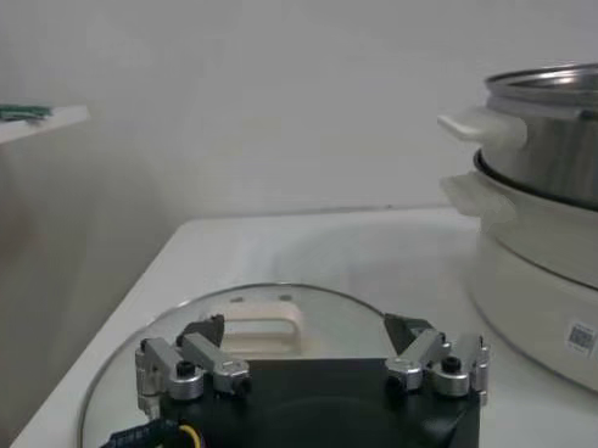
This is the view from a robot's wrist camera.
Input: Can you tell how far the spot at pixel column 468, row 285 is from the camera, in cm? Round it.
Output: 46cm.
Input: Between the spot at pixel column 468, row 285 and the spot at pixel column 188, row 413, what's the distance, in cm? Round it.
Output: 39cm.
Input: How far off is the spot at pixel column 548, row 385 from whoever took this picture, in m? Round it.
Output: 0.32m.
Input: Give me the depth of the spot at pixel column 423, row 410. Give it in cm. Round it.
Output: 14cm.
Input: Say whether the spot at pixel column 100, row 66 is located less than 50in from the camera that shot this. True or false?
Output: True.
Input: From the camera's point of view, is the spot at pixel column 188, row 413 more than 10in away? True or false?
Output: False.
